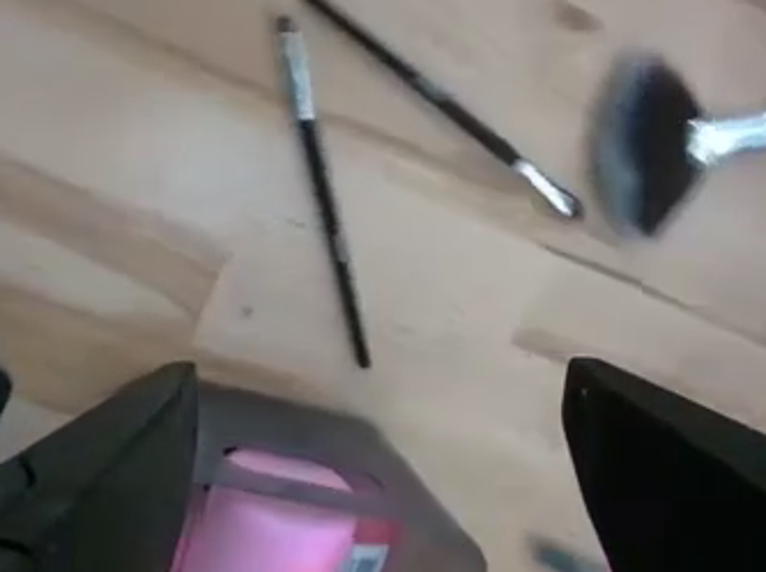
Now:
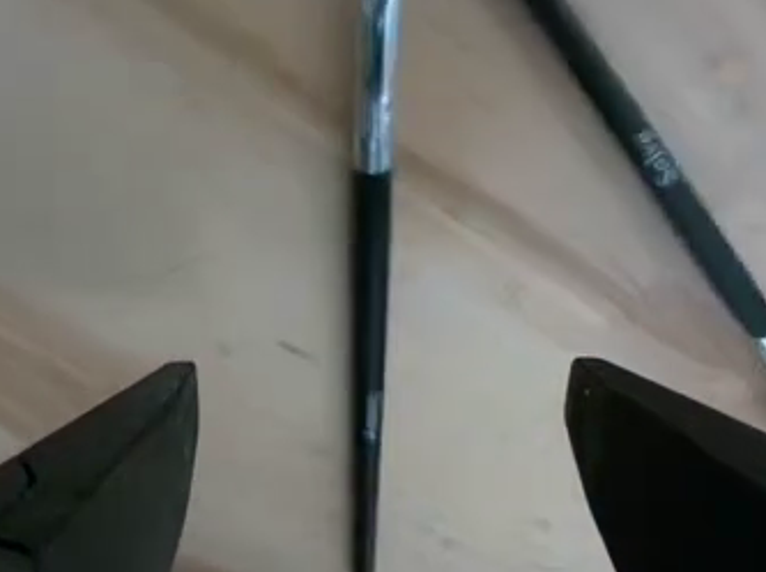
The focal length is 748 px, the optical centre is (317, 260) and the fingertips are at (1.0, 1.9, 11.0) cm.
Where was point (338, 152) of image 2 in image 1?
[286, 117]
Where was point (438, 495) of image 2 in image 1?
[390, 294]
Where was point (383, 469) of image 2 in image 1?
[355, 282]
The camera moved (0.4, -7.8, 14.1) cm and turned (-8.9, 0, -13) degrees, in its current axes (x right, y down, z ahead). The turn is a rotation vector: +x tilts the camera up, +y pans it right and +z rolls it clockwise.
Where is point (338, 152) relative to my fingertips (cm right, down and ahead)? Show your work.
In image 1: (286, 117)
Lens distortion: small
With the camera's turn undone = (286, 117) rotated by (8.9, 0, 13) degrees = (333, -11)
Shift in y = -11 − 152 = -163 px
Pixels from centre = -11 − 260 = -271 px
Depth = (focal length × move down − pixels from centre × move ahead) / shift = (748 × (-7.8) − (-271) × 14.1) / (-163) = (-5834.4 − (-3821.1)) / (-163) = -2013.3 / (-163) = 12.4 cm
Right of the camera = (x − centre x) × depth / focal length = (338 − 317) × 12.4 / 748 = 0.3 cm
Down from the camera = (y − centre y) × depth / focal length = (152 − 260) × 12.4 / 748 = -1.8 cm
Offset = (right, down, depth) − fingertips = (0.3, -1.8, 12.4) − (1.0, 1.9, 11.0) = (-0.7, -3.7, 1.4) cm
Between the fingers? no
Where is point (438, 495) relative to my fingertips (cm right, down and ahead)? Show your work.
In image 1: (390, 294)
Lens distortion: small
With the camera's turn undone = (390, 294) rotated by (8.9, 0, 13) degrees = (394, 194)
Shift in y = 194 − 495 = -301 px
Pixels from centre = 194 − 260 = -66 px
Depth = (focal length × move down − pixels from centre × move ahead) / shift = (748 × (-7.8) − (-66) × 14.1) / (-301) = (-5834.4 − (-930.6)) / (-301) = -4903.8 / (-301) = 16.3 cm
Right of the camera = (x − centre x) × depth / focal length = (438 − 317) × 16.3 / 748 = 2.6 cm
Down from the camera = (y − centre y) × depth / focal length = (495 − 260) × 16.3 / 748 = 5.1 cm
Offset = (right, down, depth) − fingertips = (2.6, 5.1, 16.3) − (1.0, 1.9, 11.0) = (1.6, 3.2, 5.3) cm
Between the fingers? no
